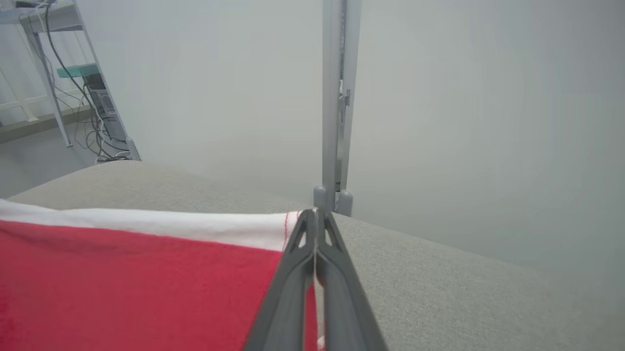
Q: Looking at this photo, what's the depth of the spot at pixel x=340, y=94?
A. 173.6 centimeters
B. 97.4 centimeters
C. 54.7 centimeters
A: C. 54.7 centimeters
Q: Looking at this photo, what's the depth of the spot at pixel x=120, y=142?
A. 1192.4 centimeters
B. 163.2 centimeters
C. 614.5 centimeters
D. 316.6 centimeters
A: B. 163.2 centimeters
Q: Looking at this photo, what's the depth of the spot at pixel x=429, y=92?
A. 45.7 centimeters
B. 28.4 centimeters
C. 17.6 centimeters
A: A. 45.7 centimeters
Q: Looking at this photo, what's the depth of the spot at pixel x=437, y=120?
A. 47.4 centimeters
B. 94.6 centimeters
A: A. 47.4 centimeters
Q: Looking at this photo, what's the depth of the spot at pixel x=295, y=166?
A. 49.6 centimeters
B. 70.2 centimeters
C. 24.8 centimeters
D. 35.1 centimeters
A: B. 70.2 centimeters
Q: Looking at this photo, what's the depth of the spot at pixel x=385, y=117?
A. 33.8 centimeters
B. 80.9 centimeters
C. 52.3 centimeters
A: C. 52.3 centimeters
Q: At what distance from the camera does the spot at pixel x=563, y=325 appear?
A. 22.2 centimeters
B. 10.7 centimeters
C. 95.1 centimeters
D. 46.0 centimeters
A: A. 22.2 centimeters
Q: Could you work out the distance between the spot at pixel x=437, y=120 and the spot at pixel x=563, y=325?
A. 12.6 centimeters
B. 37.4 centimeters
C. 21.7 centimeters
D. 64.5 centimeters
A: B. 37.4 centimeters
